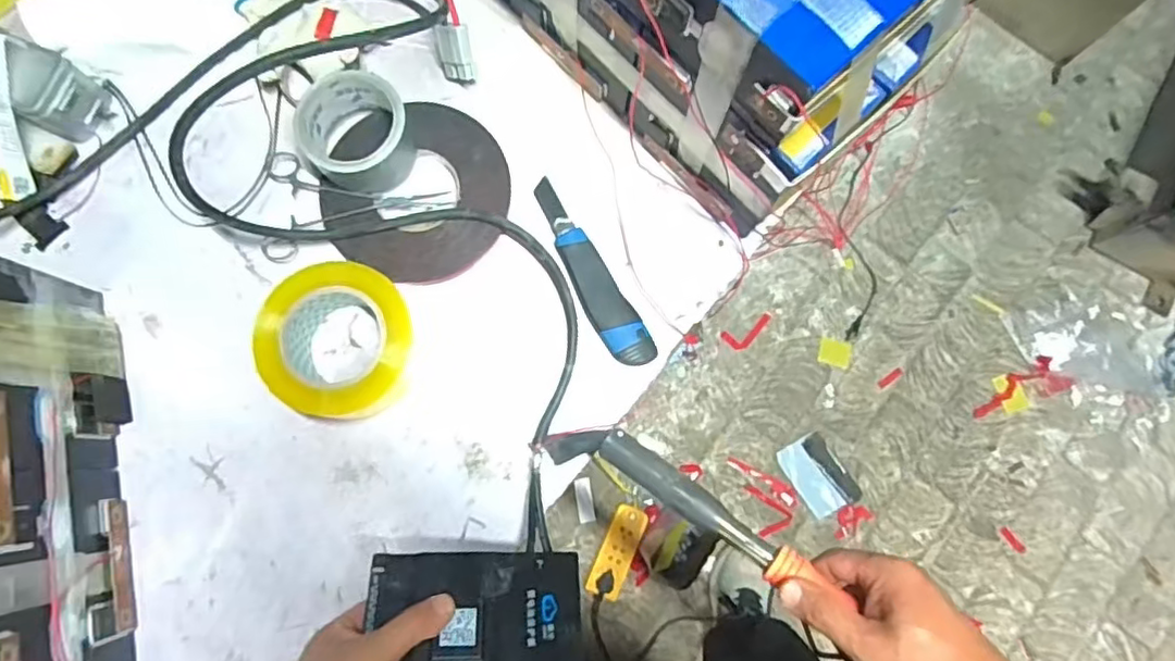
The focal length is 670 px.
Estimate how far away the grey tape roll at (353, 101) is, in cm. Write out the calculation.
Edge pixels: (358, 69), (358, 192)
Real size across the line of sight ≈ 11.0 cm
Size in the image = 192 − 69 = 123 px
Depth = focal length × real size / size in the image = 670 × 11.0 / 123 = 59.9 cm
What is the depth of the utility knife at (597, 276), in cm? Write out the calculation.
Edge pixels: (534, 188), (646, 364)
Real size across the line of sight ≈ 19.2 cm
Size in the image = √((646 − 534)² + (364 − 188)²) = 209 px
Depth = focal length × real size / size in the image = 670 × 19.2 / 209 = 61.6 cm
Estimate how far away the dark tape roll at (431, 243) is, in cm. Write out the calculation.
Edge pixels: (319, 192), (512, 192)
Real size across the line of sight ≈ 17.9 cm
Size in the image = 512 − 319 = 193 px
Depth = focal length × real size / size in the image = 670 × 17.9 / 193 = 62.1 cm
